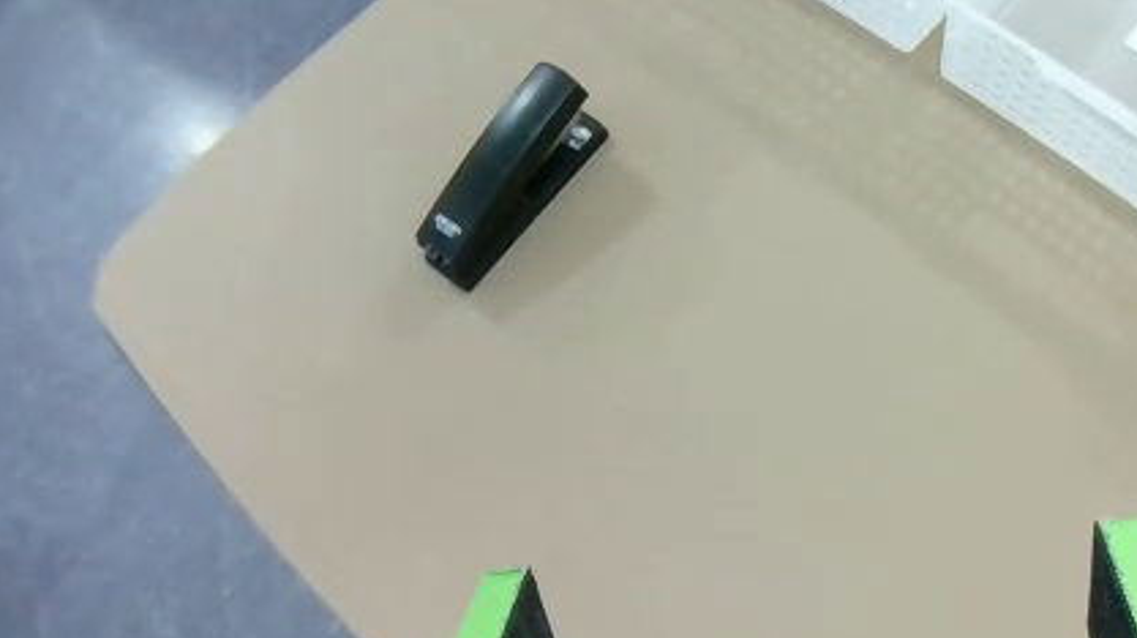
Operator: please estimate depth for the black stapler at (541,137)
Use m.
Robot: 0.487 m.
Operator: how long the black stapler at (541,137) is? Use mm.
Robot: 117 mm.
